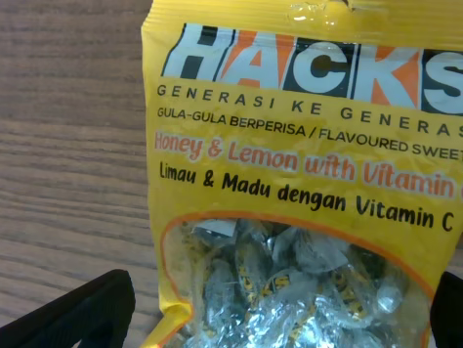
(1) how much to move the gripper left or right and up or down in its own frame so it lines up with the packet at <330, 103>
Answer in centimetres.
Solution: Move the gripper 1.5 cm right and 5.3 cm up.
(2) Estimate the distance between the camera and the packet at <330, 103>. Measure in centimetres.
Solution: It's 8.4 cm away.
